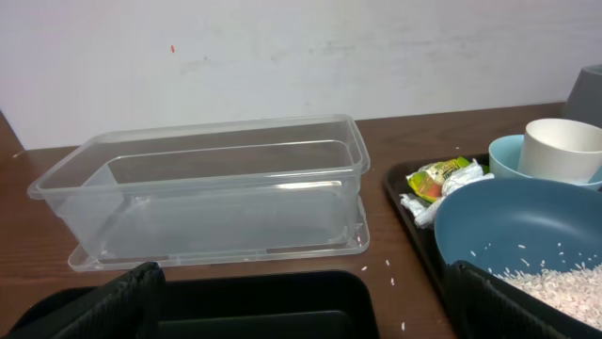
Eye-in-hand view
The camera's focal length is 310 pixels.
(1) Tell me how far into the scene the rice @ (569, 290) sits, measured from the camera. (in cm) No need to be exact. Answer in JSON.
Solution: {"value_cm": 25}
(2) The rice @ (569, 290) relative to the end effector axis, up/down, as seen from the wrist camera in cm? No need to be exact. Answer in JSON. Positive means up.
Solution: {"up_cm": -13}
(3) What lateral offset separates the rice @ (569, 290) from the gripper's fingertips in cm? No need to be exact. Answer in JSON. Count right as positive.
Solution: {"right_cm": 22}
